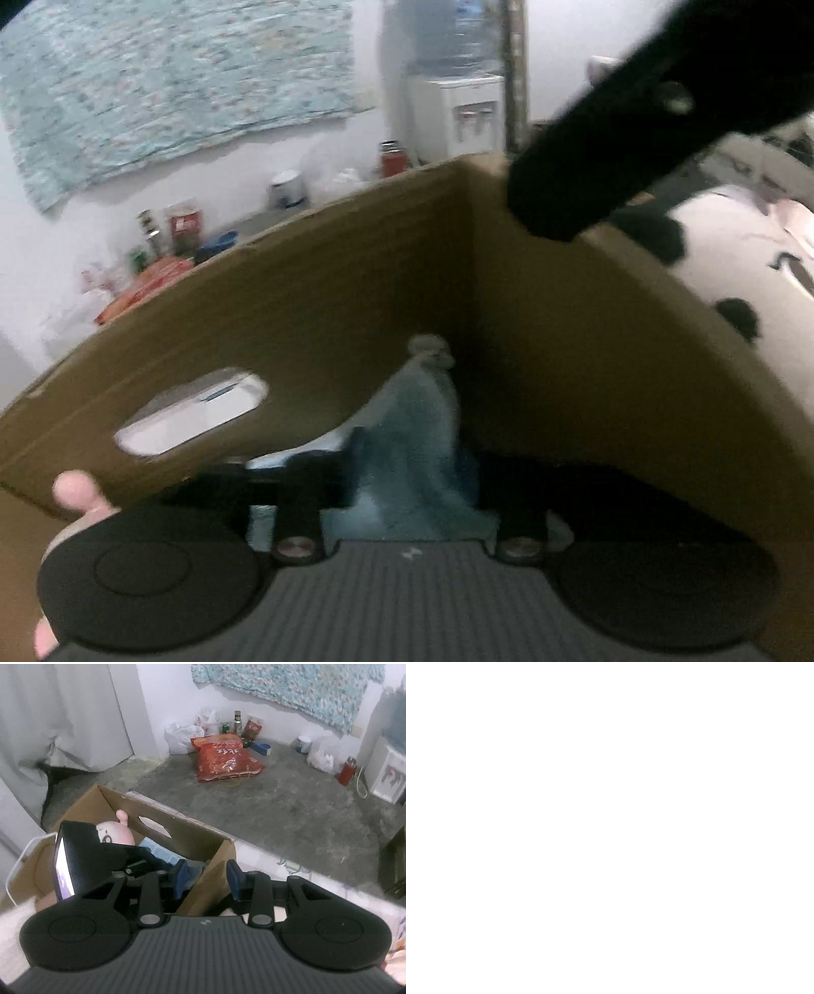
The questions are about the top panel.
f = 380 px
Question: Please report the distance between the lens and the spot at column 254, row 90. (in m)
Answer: Somewhere near 1.007 meters.

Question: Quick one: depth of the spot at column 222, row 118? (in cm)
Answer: 101.7 centimeters or so.

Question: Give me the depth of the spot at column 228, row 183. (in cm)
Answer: Estimated at 120.1 centimeters.

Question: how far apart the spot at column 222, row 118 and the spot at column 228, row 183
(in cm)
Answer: Somewhere around 26.0 centimeters.

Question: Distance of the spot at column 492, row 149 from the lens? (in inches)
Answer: Around 53.2 inches.

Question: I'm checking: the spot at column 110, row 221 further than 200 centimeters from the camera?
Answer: no

